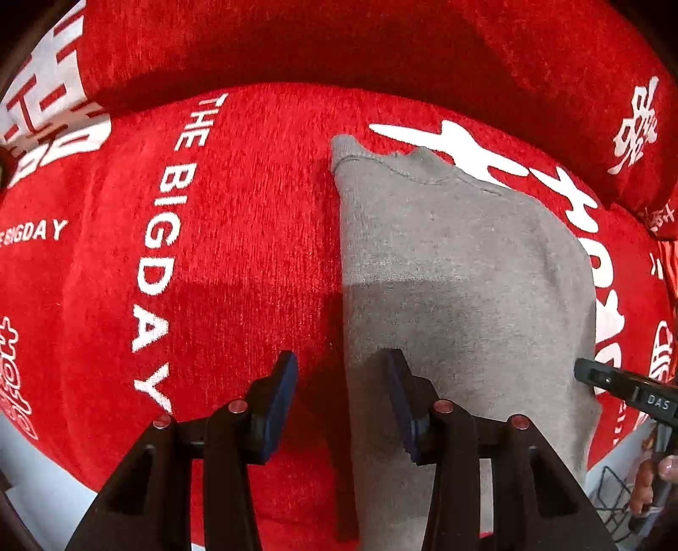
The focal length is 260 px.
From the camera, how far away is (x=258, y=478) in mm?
135

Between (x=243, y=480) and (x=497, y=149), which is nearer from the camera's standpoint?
(x=243, y=480)

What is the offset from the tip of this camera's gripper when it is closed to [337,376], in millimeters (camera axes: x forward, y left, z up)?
(23, 2, -18)

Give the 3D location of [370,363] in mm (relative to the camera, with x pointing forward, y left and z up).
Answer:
(121, -14, -35)

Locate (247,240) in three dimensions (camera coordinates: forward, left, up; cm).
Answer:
(16.6, 6.3, 3.3)

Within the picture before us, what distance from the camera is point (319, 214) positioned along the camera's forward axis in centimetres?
17.6

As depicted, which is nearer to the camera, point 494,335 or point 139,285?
point 494,335

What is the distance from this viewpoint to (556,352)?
134 mm

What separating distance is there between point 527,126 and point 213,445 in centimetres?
38.8

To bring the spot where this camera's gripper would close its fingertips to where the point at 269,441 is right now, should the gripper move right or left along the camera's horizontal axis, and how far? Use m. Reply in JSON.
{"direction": "left", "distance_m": 0.021}

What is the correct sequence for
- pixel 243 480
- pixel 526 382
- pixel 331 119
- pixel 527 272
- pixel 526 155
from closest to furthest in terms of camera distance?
1. pixel 243 480
2. pixel 526 382
3. pixel 527 272
4. pixel 331 119
5. pixel 526 155

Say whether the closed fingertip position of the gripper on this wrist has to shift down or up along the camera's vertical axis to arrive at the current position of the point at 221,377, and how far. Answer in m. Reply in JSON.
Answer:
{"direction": "down", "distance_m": 0.021}

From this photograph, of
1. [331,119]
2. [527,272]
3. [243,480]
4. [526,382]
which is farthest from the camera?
[331,119]

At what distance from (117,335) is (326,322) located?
16.0cm

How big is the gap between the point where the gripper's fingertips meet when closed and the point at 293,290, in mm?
54

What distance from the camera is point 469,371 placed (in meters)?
0.119

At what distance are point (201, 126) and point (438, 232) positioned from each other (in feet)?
0.764

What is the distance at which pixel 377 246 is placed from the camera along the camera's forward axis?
0.133 meters

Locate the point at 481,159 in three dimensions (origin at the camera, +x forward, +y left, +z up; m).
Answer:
(0.213, -0.140, 0.130)

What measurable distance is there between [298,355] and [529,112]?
1.115 feet

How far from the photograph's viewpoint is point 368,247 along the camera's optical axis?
0.133 metres

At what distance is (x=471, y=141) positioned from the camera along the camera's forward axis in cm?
21.9

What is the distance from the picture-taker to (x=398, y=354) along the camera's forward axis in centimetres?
11.2

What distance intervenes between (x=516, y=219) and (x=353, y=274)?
0.127 m

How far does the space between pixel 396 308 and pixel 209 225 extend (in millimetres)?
138

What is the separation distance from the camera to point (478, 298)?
0.130m

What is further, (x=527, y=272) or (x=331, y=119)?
(x=331, y=119)
